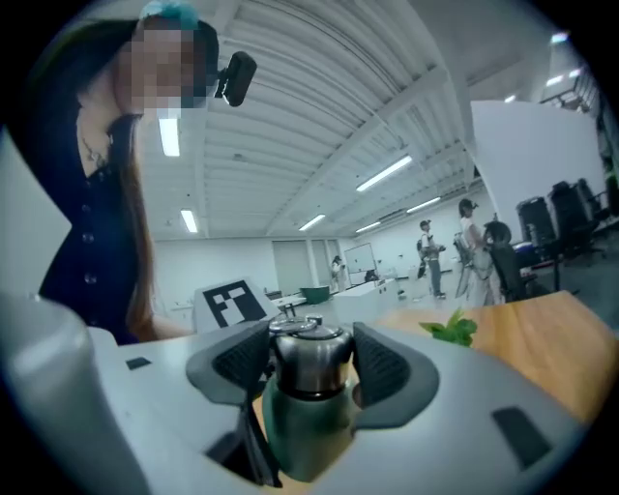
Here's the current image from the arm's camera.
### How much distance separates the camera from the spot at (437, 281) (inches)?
~93.7 inches.

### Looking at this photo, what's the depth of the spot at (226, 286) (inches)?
~5.7 inches.

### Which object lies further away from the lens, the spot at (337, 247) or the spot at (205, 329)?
The spot at (337, 247).

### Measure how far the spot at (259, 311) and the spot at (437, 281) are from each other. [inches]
~138.4 inches.

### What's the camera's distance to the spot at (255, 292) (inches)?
~6.2 inches.

